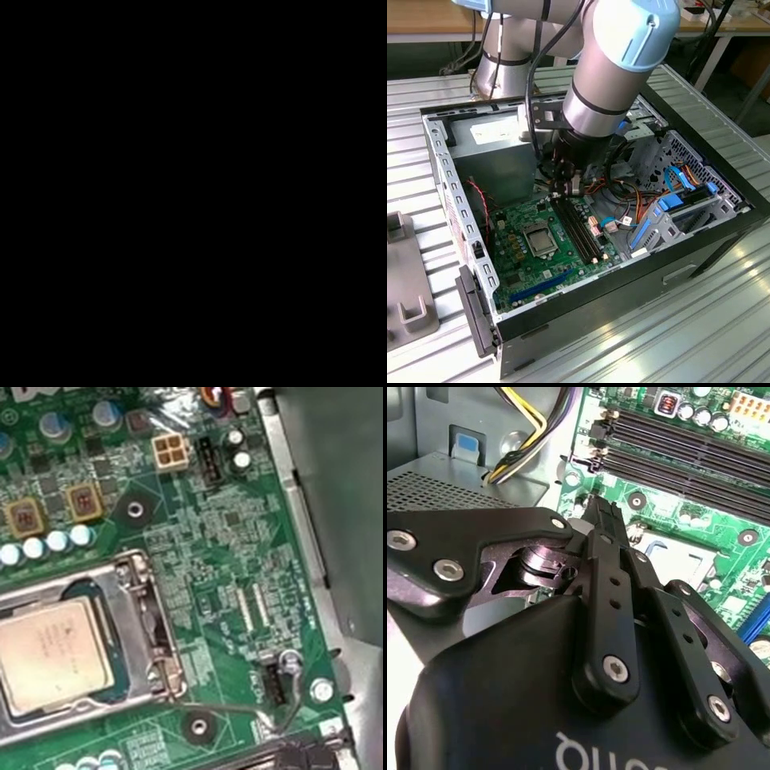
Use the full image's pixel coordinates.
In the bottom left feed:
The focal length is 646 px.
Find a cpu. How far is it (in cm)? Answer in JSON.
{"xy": [54, 655], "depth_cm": 20.1}
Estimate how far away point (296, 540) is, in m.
0.222
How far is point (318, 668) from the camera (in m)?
0.224
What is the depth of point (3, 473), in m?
0.204
